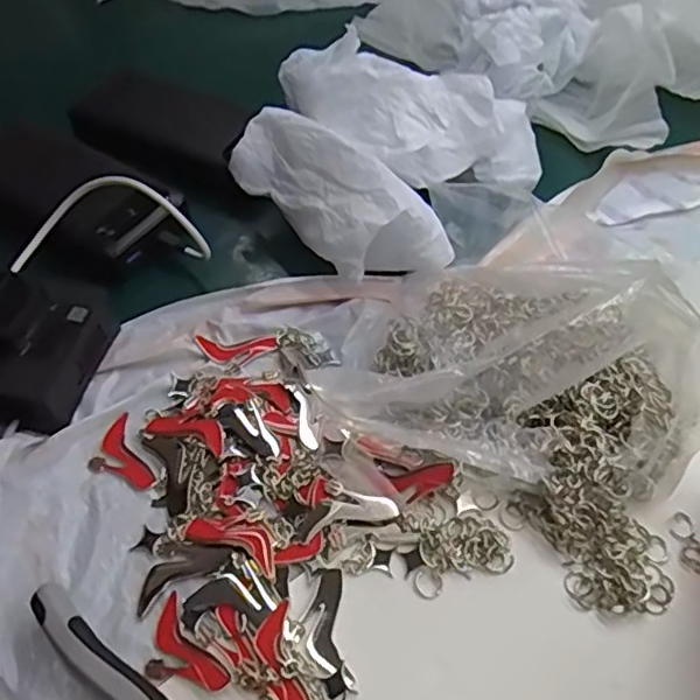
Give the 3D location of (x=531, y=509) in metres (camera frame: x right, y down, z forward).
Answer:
(0.087, 0.076, 0.324)

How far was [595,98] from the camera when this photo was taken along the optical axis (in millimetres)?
520

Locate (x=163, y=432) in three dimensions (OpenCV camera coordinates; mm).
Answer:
(-96, 42, 348)

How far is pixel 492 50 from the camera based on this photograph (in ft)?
1.457

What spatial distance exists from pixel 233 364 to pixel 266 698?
0.171 metres

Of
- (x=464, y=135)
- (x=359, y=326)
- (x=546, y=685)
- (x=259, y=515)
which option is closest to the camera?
(x=546, y=685)

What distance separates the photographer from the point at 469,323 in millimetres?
358

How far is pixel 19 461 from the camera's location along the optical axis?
33.1 centimetres

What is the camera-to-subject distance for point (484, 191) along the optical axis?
1.300 feet

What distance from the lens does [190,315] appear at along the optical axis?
39.6 cm

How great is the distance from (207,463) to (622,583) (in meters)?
0.200

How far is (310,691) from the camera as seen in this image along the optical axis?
273mm

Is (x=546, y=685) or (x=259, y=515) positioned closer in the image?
(x=546, y=685)

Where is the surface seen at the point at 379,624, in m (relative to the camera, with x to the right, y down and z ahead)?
(0.013, 0.120, 0.294)

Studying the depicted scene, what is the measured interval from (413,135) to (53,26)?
0.675 meters

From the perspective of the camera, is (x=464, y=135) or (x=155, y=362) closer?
(x=155, y=362)

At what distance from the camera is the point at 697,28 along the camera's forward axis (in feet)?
1.595

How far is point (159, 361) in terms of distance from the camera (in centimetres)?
37.7

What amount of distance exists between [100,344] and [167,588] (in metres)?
0.142

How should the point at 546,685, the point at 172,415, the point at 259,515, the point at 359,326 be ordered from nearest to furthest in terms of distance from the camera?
the point at 546,685, the point at 259,515, the point at 172,415, the point at 359,326

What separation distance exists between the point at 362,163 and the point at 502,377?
14.4 centimetres

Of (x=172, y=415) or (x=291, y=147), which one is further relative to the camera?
(x=291, y=147)

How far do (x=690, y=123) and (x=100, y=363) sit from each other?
476mm
